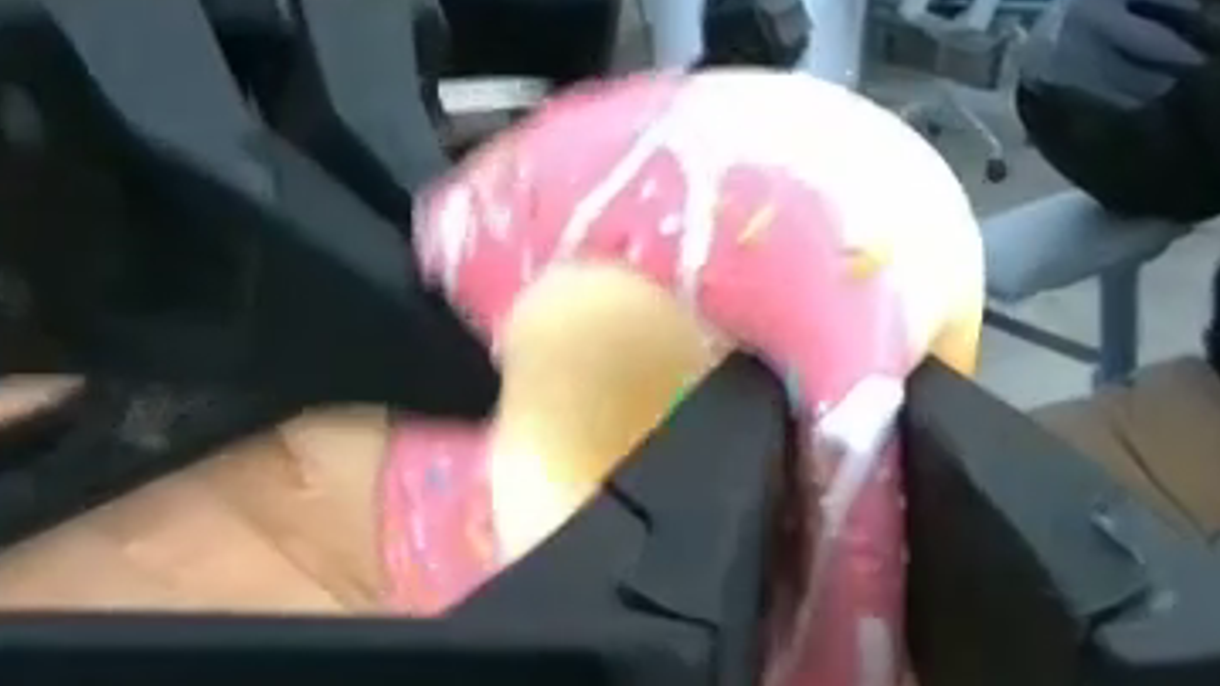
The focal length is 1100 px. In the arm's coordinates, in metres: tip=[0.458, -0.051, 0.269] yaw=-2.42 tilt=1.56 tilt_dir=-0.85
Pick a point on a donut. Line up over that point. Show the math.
Donut: at (715, 212)
Where the gripper would land: (822, 399)
Offset right in the picture ≈ -0.011 m
Offset up in the picture ≈ 0.006 m
Picture right, in the arm's axes = (cos(yaw), sin(yaw)) = (cos(-2.42), sin(-2.42)) = (-0.751, -0.661)
Picture up, in the arm's axes = (-sin(yaw), cos(yaw)) = (0.661, -0.751)
Move = offset right × picture right + offset up × picture up = -0.011 × (-0.751, -0.661) + 0.006 × (0.661, -0.751) = (0.012, 0.003) m
New position = tip + move = (0.458, -0.051) + (0.012, 0.003) = (0.470, -0.048) m
Length of the move = √(0.012² + 0.003²) = 0.012 m
Lined up to begin with (within 0.02 m)? 0.012 < 0.02, so yes
